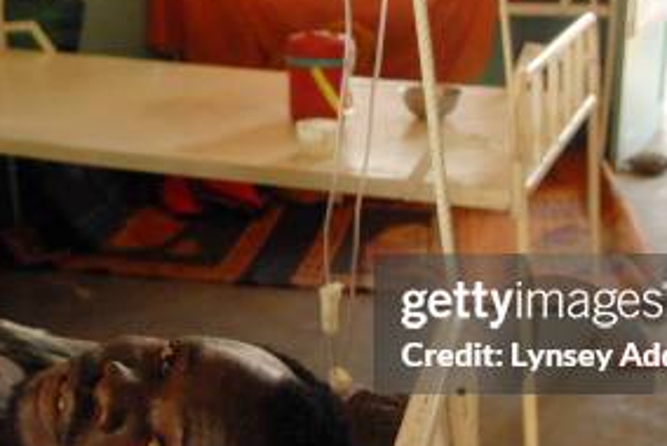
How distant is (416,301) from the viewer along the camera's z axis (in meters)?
1.43

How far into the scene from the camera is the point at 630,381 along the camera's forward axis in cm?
252

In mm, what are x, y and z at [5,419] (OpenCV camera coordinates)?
(-400, 239, 1182)

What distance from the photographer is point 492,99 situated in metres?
2.52

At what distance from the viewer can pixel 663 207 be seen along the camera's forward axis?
365cm

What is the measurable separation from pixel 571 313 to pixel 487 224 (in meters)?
1.01

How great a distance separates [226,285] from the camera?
119 inches

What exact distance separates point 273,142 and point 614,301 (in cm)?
95

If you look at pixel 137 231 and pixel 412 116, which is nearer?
pixel 412 116

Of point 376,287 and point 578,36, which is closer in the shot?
point 578,36

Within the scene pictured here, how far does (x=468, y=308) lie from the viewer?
4.11 feet

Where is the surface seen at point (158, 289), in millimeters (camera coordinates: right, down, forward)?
(-538, 204, 2991)

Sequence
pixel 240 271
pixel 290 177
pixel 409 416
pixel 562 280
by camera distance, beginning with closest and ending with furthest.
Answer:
pixel 409 416
pixel 290 177
pixel 562 280
pixel 240 271

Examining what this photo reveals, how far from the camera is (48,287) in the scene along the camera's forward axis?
2.99 meters

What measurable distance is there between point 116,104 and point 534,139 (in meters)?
1.19

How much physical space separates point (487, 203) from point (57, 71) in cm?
157

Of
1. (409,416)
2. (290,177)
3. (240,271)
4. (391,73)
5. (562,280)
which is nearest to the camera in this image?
(409,416)

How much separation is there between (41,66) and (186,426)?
2178 millimetres

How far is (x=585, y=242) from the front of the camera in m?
3.29

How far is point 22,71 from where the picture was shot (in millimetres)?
2863

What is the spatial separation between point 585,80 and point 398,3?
56.9 inches

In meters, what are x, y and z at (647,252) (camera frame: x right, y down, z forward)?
(0.98, 0.09, 3.22)
